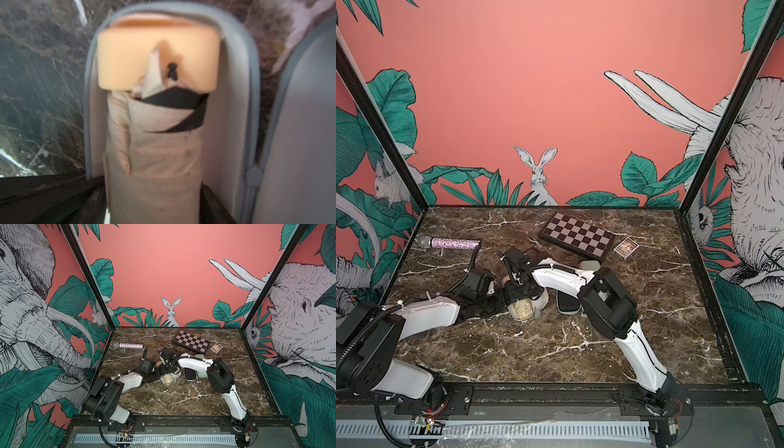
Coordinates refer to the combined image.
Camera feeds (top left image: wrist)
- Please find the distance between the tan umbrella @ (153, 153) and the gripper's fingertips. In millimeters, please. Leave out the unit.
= 45
